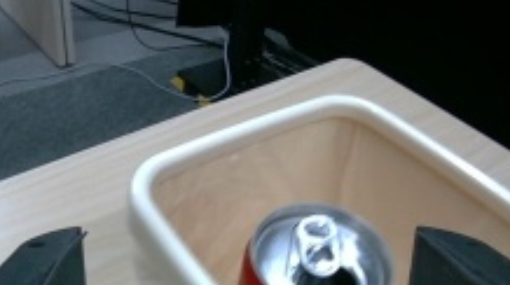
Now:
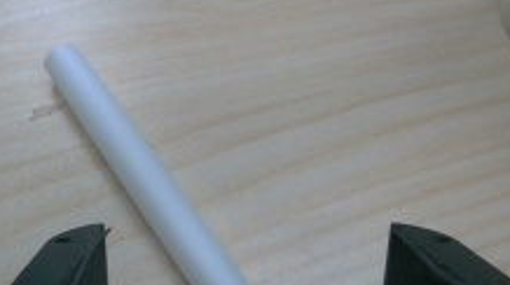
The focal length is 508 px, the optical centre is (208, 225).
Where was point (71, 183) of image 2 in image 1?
out of view
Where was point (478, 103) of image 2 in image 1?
out of view
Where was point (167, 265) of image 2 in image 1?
out of view
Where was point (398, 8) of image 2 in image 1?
out of view
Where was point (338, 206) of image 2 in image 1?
out of view
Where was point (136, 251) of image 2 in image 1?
out of view
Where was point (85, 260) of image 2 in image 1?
on the gripper
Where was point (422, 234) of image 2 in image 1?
on the gripper
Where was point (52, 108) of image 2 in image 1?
out of view
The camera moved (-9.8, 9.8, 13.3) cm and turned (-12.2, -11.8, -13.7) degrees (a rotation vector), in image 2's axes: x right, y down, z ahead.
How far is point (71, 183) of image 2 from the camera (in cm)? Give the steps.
In image 1: out of view, so can't triangulate
Depth ≈ 14.5 cm
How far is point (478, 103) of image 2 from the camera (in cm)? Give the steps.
In image 1: out of view, so can't triangulate
Depth ≈ 17.4 cm
